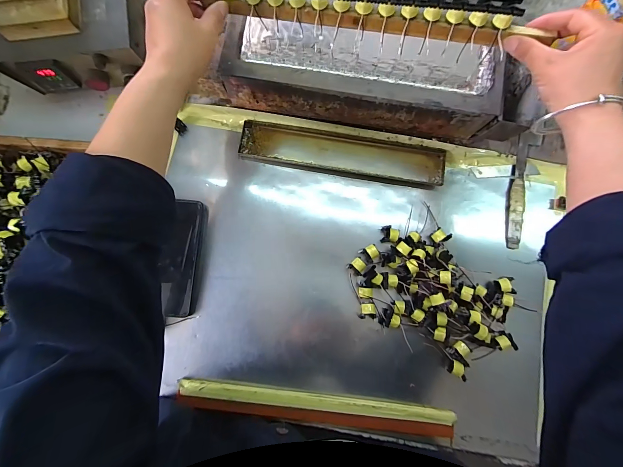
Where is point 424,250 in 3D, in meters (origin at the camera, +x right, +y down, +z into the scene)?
(0.155, 0.024, 0.394)

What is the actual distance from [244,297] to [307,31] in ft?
1.17

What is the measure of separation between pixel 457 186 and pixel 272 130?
11.39 inches

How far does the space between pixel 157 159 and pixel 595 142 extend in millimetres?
388

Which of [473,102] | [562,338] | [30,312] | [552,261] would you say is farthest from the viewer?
[473,102]

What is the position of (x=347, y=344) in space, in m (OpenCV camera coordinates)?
(0.050, 0.155, 0.401)

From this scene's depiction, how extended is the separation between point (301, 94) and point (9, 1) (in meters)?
0.34

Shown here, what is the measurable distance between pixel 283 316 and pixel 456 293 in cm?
23.9

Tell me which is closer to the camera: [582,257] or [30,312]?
[30,312]

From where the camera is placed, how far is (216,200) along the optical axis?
0.42m

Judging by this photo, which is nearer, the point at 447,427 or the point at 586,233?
the point at 586,233

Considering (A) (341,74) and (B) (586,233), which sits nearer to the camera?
(B) (586,233)

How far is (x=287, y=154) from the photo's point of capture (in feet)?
1.42

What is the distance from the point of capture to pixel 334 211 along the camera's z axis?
0.42 m

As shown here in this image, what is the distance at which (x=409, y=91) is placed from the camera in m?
0.34

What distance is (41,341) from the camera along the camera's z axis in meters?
0.17

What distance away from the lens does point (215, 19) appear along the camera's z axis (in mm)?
293

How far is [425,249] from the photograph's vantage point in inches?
15.47

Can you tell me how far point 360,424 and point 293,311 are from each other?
17.1 cm

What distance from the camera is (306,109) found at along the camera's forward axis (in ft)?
1.28

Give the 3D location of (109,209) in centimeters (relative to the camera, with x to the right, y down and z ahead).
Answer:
(-14.7, -1.8, 21.0)

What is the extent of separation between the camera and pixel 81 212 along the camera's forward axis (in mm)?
202

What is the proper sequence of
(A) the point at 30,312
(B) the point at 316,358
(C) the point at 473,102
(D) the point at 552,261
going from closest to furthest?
1. (A) the point at 30,312
2. (D) the point at 552,261
3. (C) the point at 473,102
4. (B) the point at 316,358
